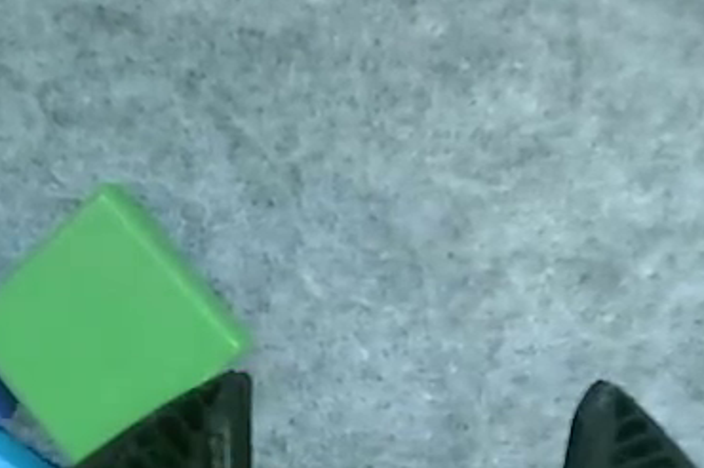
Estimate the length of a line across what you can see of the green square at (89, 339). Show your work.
Actual size ~ 3.5 cm
Edge pixels: (18, 397), (184, 263)
Apparent size = sqrt((184 - 18)**2 + (397 - 263)**2) = 213 px
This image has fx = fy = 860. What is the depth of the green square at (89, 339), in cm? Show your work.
Distance from the camera = focal length * actual size / apparent size = 860 * 3.5 / 213 = 14.1 cm
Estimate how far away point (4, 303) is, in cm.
14.0
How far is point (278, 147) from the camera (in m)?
0.141
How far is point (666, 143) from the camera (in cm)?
13.6
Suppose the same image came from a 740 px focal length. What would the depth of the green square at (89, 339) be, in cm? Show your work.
Distance from the camera = focal length * actual size / apparent size = 740 * 3.5 / 213 = 12.2 cm
